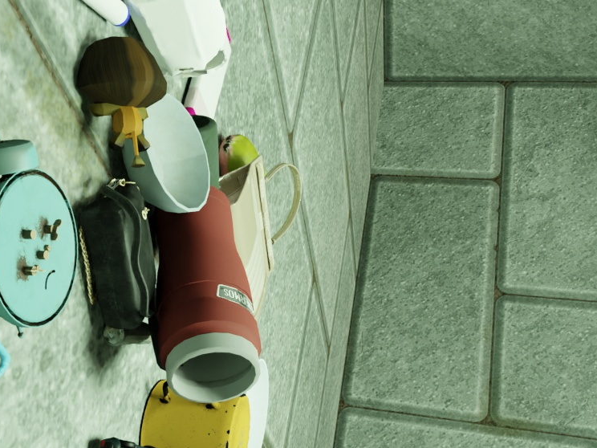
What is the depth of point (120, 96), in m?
0.531
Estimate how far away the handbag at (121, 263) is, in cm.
60.2
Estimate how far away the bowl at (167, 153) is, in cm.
64.6
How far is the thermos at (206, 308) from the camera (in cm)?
66.1
